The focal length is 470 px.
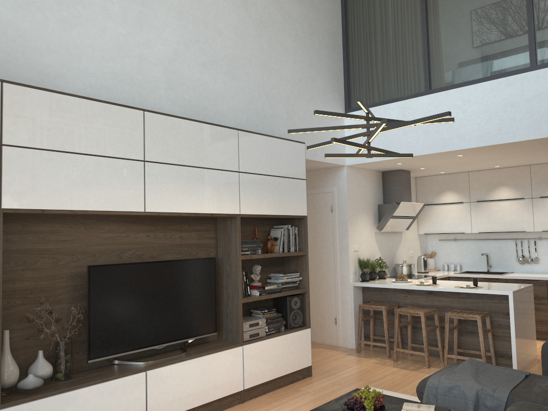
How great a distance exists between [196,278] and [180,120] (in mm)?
1367

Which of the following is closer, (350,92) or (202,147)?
(202,147)

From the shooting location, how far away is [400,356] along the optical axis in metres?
5.71

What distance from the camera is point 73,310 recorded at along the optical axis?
3.33 m

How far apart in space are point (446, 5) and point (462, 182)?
9.33 feet

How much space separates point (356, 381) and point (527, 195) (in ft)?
12.8

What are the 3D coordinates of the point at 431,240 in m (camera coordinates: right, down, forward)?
(2.66, 0.58, 8.00)

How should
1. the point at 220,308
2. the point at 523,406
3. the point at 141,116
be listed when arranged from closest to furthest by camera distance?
the point at 523,406
the point at 141,116
the point at 220,308

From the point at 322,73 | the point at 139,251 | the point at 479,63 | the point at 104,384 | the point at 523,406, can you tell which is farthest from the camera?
the point at 322,73

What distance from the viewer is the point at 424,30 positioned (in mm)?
5676

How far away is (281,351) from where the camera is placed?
4.64 metres

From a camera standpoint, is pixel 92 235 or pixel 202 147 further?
pixel 202 147

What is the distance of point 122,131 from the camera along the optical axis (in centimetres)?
350

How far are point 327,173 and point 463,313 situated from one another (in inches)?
98.4

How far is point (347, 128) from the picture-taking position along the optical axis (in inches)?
125

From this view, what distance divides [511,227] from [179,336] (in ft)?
17.0

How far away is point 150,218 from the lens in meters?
4.02

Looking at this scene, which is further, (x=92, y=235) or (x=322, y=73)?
(x=322, y=73)

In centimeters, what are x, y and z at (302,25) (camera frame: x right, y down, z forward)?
(35, -220, 581)

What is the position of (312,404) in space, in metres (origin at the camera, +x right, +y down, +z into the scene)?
(0.34, 1.75, 4.16)

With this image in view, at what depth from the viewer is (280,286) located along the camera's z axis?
15.9 feet

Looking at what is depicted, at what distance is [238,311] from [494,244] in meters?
4.81

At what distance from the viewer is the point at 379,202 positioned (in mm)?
6939
